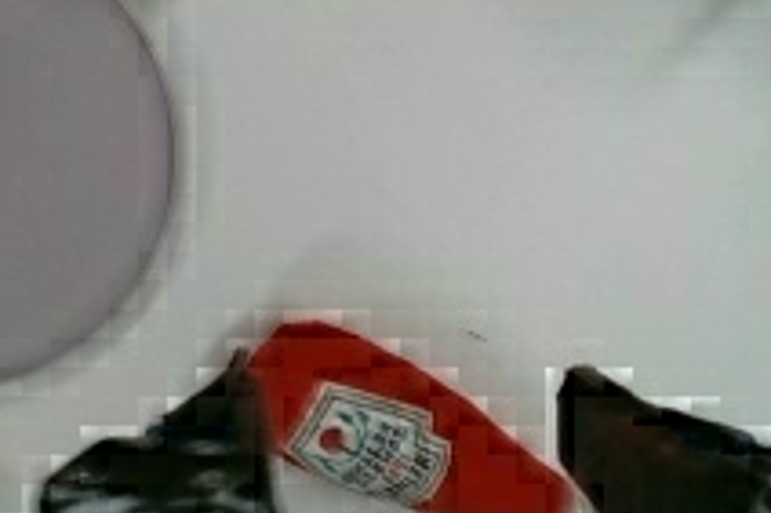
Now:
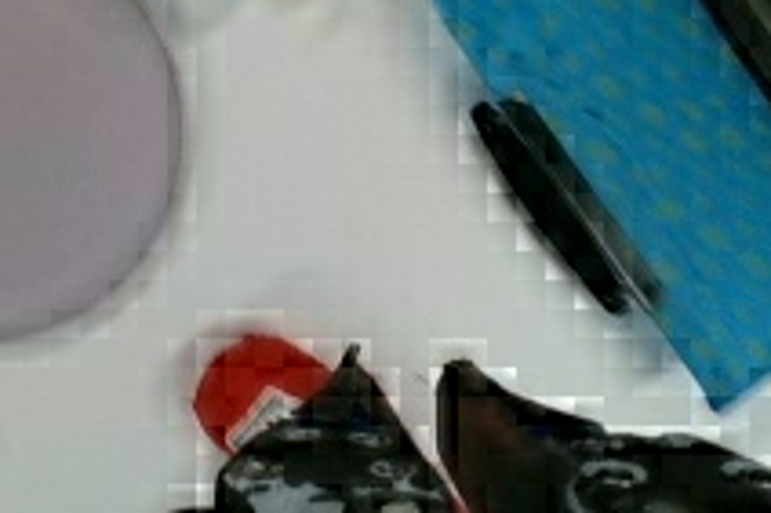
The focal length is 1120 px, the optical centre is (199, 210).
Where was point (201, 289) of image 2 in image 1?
[220, 284]
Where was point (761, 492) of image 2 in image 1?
on the gripper
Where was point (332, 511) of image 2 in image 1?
on the gripper
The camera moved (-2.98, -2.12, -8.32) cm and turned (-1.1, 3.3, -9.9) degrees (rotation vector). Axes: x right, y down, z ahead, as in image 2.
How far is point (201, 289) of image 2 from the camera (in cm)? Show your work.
Match in image 1: (220, 284)
Lens distortion: small
Without the rotation = (220, 284) rotated by (1.1, -3.3, 9.9) degrees = (145, 260)
Shift in x = 145 − 201 = -56 px
Pixels from centre = 145 − 199 = -54 px
Depth = (focal length × move right − pixels from centre × move ahead) ÷ shift = (1120 × (-2.98) − (-54) × (-8.32)) ÷ (-56) = (-3337.6 − 449.28) ÷ (-56) = -3786.88 ÷ (-56) = 67.6 cm
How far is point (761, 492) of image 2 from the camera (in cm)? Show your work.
Match in image 1: it moves with the camera, so can't triangulate
Depth ≈ 11.7 cm
